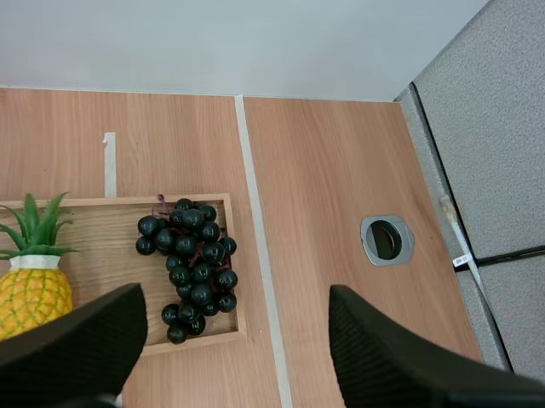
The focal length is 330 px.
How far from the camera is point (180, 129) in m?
0.421

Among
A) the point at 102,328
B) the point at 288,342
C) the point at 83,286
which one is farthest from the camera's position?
the point at 288,342

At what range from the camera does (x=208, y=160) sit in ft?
1.367

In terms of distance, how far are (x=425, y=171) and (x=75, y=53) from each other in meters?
0.481

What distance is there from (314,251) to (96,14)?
34.1 centimetres

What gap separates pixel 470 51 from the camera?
40.7 cm

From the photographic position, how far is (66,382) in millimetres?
73

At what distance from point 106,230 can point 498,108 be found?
46.4 centimetres

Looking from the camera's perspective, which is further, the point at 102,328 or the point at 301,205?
the point at 301,205

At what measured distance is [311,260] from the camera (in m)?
0.409

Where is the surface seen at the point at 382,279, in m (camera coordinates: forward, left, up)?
(0.428, -0.141, -0.094)

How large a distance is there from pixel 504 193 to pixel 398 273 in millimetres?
159

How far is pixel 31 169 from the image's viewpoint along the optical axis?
356 millimetres

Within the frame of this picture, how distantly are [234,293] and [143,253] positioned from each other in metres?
0.102

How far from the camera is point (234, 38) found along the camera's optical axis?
367 mm

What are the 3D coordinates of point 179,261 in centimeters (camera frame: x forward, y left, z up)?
(32.3, 9.3, -5.3)

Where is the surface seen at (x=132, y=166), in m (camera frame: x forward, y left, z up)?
(0.388, 0.168, 0.049)

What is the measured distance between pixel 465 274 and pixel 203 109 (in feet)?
1.375

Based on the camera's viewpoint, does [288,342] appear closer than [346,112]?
Yes

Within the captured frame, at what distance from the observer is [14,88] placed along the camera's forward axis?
38.1cm

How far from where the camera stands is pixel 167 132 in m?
0.415

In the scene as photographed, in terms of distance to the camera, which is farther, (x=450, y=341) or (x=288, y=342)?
(x=450, y=341)

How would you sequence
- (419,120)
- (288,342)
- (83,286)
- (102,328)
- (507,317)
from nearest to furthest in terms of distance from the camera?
(102,328)
(83,286)
(288,342)
(507,317)
(419,120)
